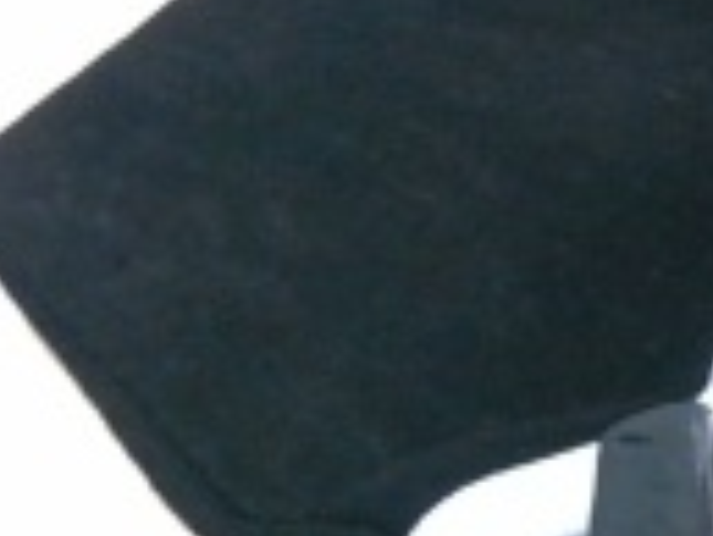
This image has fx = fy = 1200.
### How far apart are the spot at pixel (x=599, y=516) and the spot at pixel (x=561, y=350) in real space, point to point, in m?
~0.055m

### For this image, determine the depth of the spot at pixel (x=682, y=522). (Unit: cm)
~7.9cm

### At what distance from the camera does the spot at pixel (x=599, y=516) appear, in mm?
~82mm

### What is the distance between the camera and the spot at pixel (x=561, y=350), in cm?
~13.6cm

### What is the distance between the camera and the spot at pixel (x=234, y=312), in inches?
~6.2in

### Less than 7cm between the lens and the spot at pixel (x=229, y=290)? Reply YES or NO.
NO

